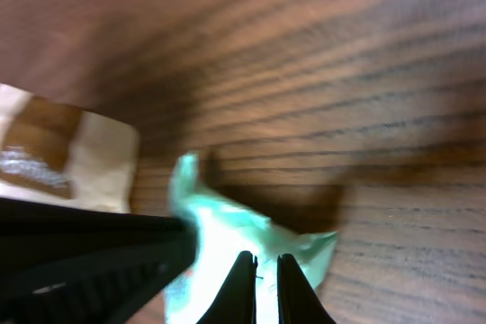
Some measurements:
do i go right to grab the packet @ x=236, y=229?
no
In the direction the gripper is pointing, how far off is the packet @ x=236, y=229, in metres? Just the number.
0.034
